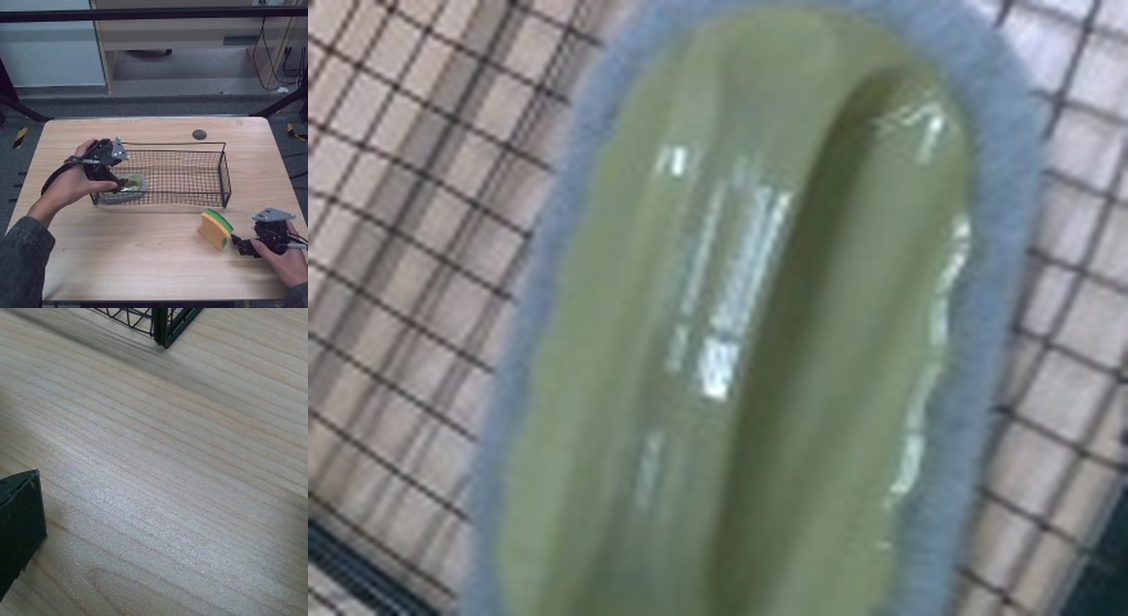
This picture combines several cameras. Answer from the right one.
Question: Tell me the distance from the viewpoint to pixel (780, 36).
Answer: 0.199 meters

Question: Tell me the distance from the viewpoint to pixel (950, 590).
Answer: 0.211 meters

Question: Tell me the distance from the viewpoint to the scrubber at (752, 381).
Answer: 0.186 meters

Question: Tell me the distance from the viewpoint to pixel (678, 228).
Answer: 0.189 meters

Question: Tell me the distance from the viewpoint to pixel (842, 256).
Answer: 0.192 meters

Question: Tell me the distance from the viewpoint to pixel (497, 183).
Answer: 0.238 meters

